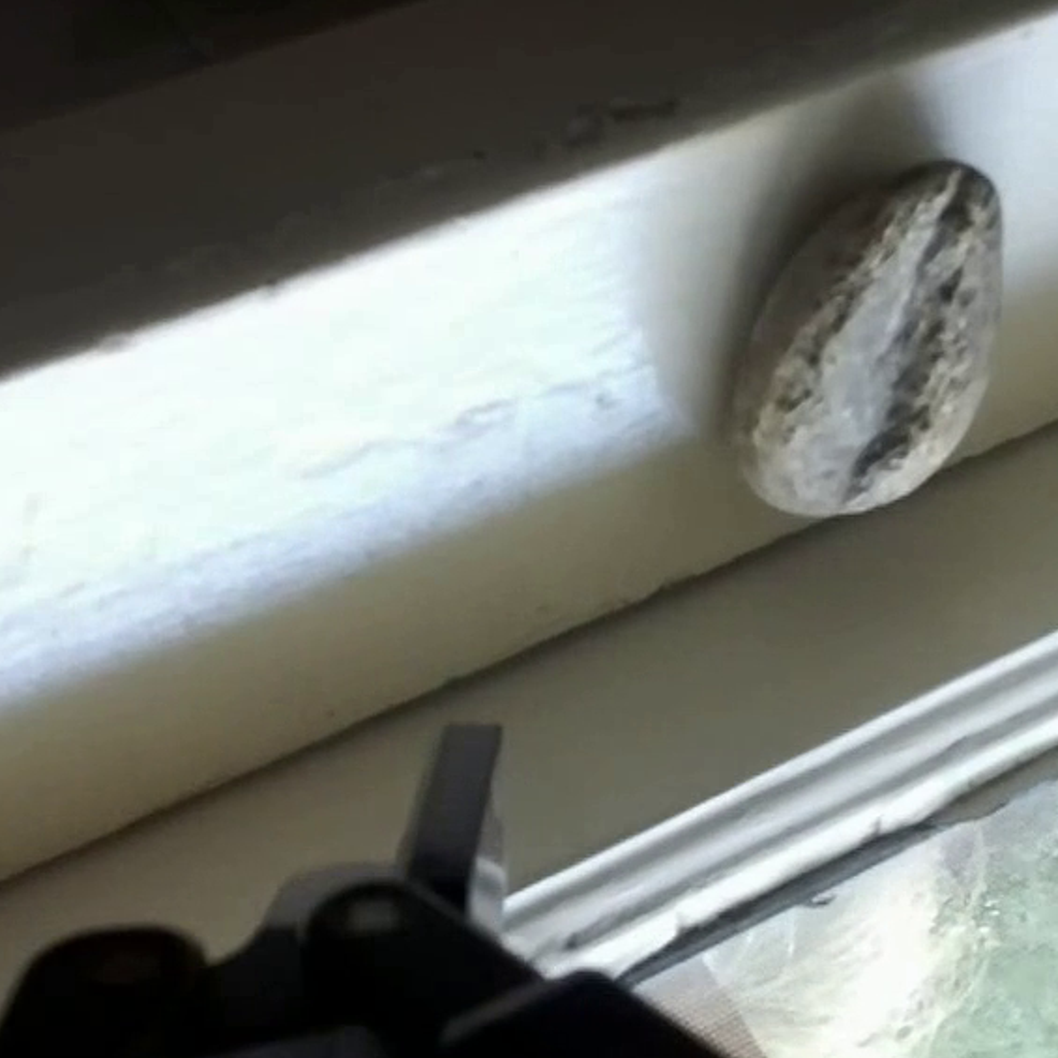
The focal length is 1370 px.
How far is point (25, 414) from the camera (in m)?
0.179
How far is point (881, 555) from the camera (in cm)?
25.3
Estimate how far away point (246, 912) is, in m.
0.215
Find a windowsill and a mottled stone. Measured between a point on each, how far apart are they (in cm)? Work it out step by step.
Windowsill: at (36, 573), depth ~ 19.4 cm
Mottled stone: at (873, 343), depth ~ 20.3 cm
Gap in the image plane ~ 12.4 cm
Depth gap = 20.3 - 19.4 = 0.9 cm
Straight-line distance = sqrt(gap in the image plane**2 + depth gap**2) = sqrt(12.4**2 + 0.9**2) = 12.4 cm
